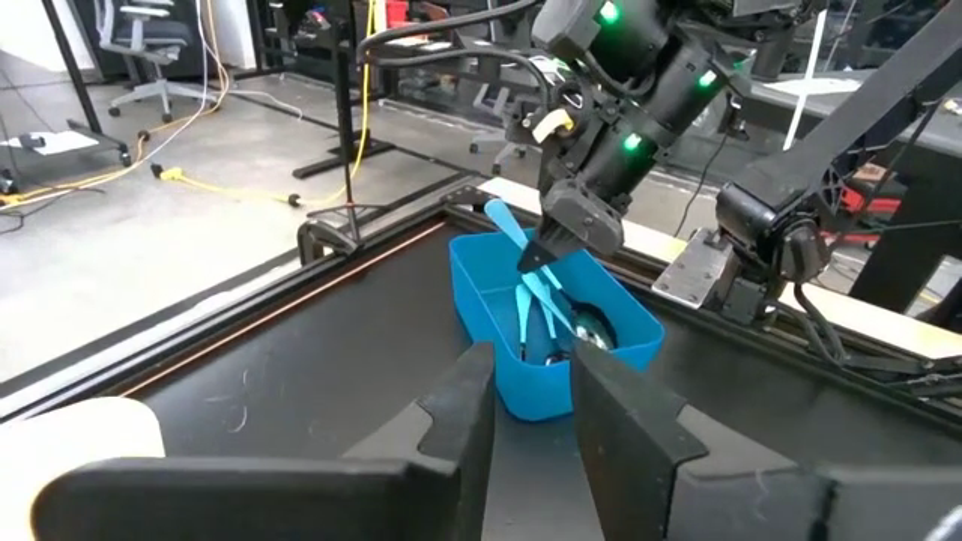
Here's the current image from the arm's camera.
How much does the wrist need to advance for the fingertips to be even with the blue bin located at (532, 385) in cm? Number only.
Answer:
19.8
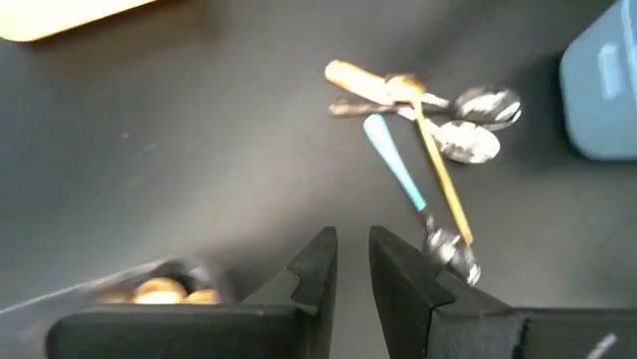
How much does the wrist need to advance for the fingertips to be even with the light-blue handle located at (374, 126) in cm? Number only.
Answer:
19.2
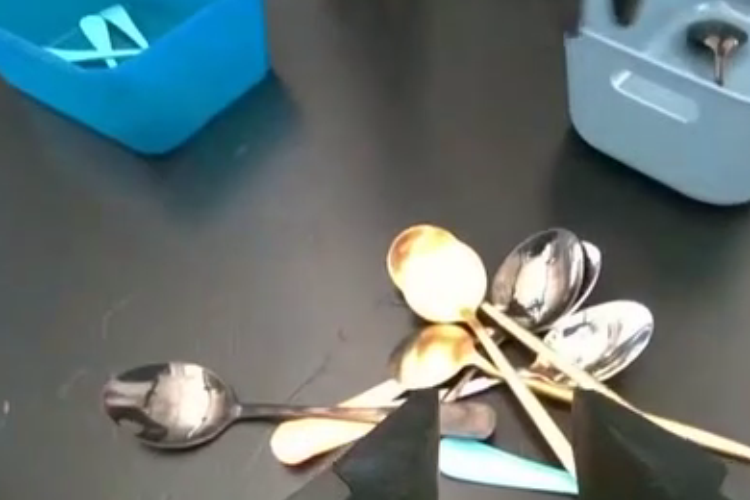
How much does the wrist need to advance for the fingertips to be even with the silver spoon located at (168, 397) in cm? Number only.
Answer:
14.1
